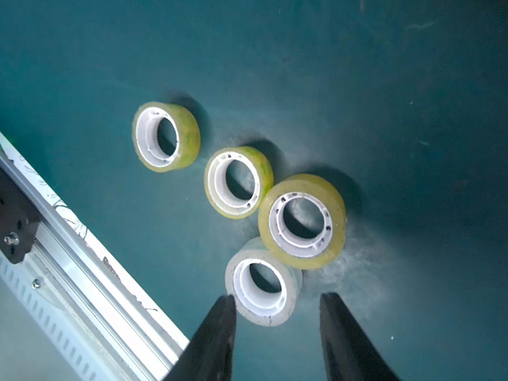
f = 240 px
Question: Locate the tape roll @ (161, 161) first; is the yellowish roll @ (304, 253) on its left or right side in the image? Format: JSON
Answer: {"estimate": "right"}

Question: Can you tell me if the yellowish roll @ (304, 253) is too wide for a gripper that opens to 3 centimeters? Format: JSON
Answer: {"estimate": true}

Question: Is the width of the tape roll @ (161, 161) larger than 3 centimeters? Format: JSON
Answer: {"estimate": true}

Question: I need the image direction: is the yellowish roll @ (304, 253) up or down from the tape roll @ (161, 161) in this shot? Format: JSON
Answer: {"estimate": "down"}

